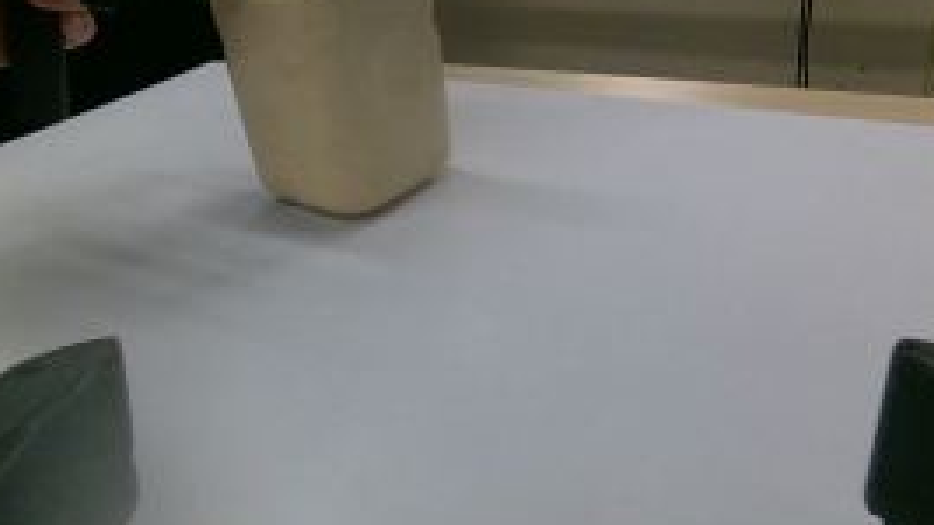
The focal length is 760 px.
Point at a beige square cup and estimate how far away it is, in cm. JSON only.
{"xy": [323, 26], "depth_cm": 30.9}
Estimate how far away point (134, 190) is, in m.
0.441
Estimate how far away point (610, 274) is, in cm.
28.9
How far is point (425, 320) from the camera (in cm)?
28.2
